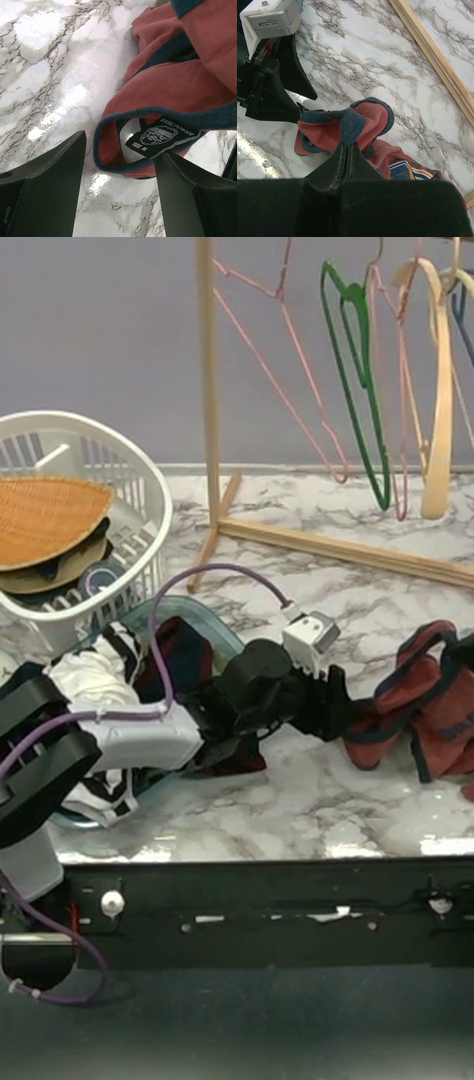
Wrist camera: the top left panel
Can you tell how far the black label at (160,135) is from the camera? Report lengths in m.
0.127 m.
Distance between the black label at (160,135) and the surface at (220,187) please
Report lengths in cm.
6.8 cm.
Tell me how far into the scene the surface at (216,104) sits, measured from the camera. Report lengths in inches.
4.4 in.
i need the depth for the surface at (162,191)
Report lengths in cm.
11.3 cm.
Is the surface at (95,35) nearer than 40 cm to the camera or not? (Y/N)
Y.
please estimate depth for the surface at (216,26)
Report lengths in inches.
4.0 in.
